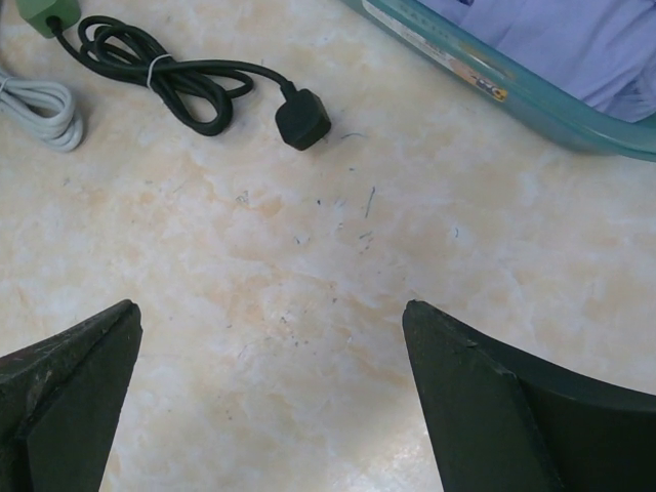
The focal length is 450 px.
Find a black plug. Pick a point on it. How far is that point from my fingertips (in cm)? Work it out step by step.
Where the fingertips would meet: at (274, 310), depth ≈ 14.9 cm
Black plug: at (303, 117), depth ≈ 31.7 cm
Forward = object depth - fingertip depth = 31.7 - 14.9 = 16.8 cm
Right of the fingertips ≈ 1.6 cm
Down from the fingertips ≈ -11.4 cm
Straight-line distance = sqrt(forward^2 + right^2 + down^2) = sqrt(16.8^2 + 1.6^2 + (-11.4)^2) = 20.4 cm
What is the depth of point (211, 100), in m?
0.352
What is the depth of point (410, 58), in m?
0.345
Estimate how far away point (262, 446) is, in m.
0.325
